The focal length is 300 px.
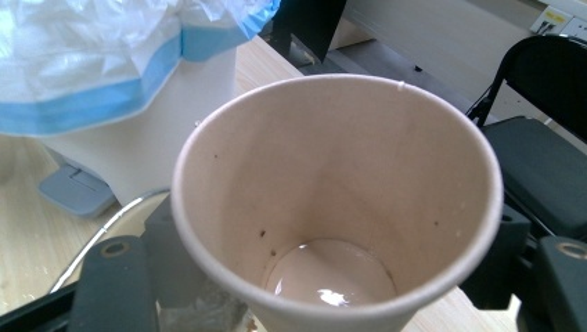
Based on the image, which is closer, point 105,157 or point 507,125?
point 105,157

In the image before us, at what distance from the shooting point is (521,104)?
1234mm

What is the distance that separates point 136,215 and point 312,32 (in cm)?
154.3

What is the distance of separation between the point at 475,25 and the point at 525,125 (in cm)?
54.5

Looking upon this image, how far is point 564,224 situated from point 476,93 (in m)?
0.811

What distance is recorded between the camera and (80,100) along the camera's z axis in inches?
6.31

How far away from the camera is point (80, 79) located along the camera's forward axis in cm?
15.7

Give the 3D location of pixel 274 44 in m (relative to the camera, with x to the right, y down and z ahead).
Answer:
(-0.113, -0.748, 1.862)

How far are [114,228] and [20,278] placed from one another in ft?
0.558

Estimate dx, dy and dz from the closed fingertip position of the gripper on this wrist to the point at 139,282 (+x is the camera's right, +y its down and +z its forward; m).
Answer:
(-0.037, 0.015, -0.058)

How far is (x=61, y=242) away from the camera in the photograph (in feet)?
0.944

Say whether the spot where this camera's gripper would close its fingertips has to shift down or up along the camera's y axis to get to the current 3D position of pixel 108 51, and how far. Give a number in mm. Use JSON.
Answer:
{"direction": "up", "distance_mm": 65}

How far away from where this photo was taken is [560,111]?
0.680m

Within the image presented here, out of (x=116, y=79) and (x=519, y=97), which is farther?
(x=519, y=97)

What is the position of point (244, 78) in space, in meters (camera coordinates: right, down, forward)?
(-0.083, -0.149, 0.512)

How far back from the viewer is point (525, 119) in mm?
989

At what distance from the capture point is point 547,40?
631mm

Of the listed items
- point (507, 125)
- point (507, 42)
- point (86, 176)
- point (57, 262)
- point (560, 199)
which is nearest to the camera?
point (57, 262)

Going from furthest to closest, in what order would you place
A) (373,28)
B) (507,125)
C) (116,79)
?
(373,28), (507,125), (116,79)

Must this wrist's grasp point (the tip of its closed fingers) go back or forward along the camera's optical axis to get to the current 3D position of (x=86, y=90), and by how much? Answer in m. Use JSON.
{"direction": "forward", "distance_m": 0.048}

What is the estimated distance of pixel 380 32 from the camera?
1.634 metres

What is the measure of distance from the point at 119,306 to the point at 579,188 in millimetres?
1108

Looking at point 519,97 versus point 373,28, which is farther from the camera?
point 373,28

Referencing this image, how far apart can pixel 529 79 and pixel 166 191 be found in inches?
33.84

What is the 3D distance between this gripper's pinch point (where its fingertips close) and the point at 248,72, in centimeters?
45.3

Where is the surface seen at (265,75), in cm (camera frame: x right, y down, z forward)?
(-4.9, -15.8, 52.6)

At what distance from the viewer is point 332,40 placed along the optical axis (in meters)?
1.905
